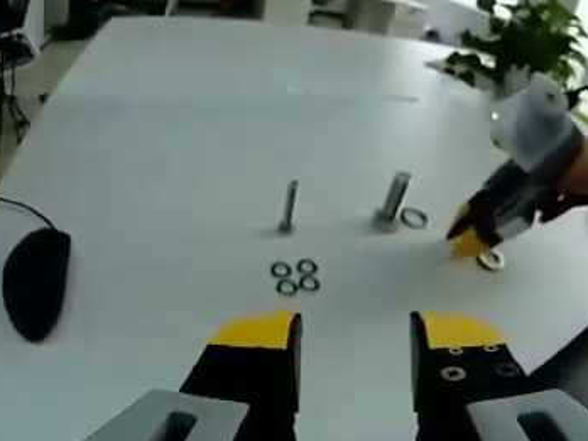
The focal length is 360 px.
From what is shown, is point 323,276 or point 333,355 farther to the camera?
point 323,276

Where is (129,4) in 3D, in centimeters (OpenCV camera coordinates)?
(-240.7, -277.2, 387.4)

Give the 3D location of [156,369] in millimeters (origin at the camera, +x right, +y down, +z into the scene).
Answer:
(-106, 114, 240)

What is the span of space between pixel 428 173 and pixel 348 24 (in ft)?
12.99

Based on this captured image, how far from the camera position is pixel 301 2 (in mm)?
2722

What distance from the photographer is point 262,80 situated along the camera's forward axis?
66.3cm

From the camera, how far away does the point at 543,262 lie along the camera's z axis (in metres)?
0.37

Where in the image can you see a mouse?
(39,286)

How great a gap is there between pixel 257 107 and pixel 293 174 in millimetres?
192

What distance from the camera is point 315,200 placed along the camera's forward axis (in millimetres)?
415

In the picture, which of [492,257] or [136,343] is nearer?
[136,343]

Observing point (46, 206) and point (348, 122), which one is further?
point (348, 122)

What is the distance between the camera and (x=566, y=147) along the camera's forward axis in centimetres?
22.8

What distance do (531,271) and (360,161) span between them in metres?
0.28

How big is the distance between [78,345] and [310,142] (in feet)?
1.32

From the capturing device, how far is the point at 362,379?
25.8 cm

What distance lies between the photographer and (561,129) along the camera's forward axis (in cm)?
22.2

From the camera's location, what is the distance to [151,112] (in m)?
0.51
